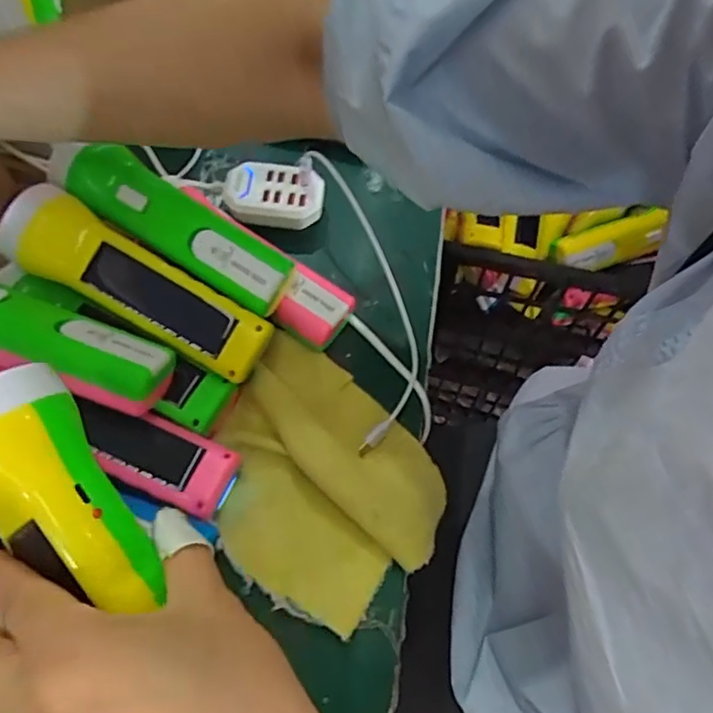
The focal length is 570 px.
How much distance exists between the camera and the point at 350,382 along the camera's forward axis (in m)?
0.393

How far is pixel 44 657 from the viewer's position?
0.165m

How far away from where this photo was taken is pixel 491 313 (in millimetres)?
650

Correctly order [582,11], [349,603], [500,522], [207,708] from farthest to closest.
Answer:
1. [500,522]
2. [349,603]
3. [582,11]
4. [207,708]

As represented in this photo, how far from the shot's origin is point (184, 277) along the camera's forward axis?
0.348m

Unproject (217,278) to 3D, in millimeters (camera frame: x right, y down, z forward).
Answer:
(-86, -48, 355)

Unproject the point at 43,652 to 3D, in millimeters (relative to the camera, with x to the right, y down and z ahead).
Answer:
(-91, 86, 167)

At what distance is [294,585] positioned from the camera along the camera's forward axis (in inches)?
12.88

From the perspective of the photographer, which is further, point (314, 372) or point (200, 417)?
point (314, 372)

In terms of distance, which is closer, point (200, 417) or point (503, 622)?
point (200, 417)

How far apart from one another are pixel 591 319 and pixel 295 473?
1.382 feet

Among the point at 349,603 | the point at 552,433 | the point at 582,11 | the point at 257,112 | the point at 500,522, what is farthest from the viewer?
the point at 500,522

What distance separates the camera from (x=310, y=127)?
315 mm

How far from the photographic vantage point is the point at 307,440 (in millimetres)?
344

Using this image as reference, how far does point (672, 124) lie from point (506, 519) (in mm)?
292

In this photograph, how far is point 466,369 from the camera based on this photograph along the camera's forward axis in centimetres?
77.8

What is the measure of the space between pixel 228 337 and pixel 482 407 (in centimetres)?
60.8

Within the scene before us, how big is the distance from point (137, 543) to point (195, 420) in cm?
13.4

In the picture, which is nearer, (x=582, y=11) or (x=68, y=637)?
(x=68, y=637)

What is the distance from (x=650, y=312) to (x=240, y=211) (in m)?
0.294

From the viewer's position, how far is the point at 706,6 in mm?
190

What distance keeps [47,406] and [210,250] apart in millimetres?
166

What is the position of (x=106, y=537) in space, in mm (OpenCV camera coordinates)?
(-91, 65, 208)
